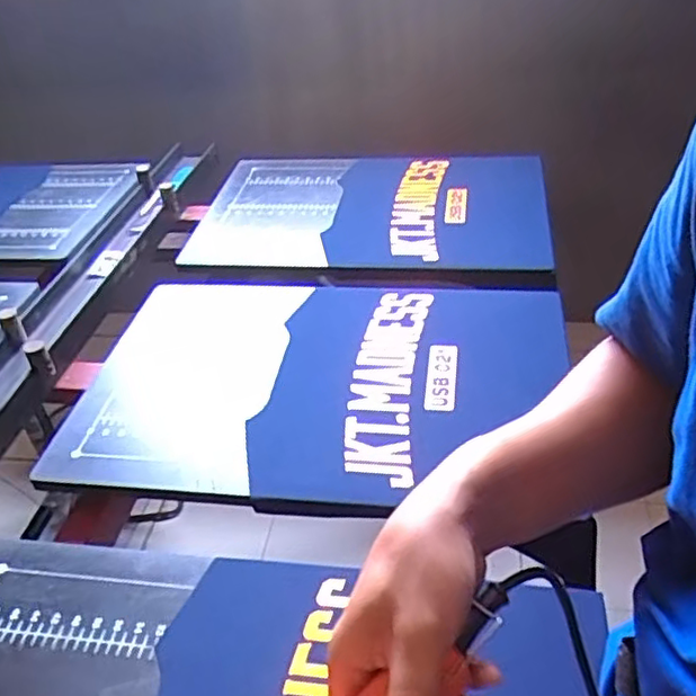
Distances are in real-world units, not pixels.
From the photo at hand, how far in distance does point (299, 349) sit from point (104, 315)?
0.355 metres

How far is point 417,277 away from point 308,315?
0.198 meters

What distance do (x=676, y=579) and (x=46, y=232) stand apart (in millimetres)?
1229

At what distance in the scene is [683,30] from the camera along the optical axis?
1.596 meters

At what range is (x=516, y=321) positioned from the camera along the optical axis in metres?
0.981

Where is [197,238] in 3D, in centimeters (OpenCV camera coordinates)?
(-27.0, -19.7, 125.7)

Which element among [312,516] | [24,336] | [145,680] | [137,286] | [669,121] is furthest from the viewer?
[669,121]

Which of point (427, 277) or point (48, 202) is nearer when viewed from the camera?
point (427, 277)

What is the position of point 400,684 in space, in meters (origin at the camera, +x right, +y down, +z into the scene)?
(0.023, 0.151, 0.314)

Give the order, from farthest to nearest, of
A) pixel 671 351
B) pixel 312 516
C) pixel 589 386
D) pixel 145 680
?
pixel 312 516
pixel 145 680
pixel 589 386
pixel 671 351

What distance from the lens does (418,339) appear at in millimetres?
938

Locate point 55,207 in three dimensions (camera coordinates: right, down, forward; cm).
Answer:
(-59.0, -28.3, 141.4)

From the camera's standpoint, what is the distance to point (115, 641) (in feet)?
2.016

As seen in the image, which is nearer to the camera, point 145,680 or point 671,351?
point 671,351

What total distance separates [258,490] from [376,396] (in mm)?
193

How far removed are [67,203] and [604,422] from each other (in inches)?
50.52

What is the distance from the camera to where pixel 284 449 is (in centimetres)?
78.9

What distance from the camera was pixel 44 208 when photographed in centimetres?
140.6

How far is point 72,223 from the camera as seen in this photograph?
1326 mm

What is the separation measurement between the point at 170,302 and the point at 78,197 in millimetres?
561

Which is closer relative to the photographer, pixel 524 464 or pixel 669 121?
pixel 524 464

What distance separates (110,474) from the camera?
801 mm

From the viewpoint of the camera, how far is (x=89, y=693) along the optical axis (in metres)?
0.583
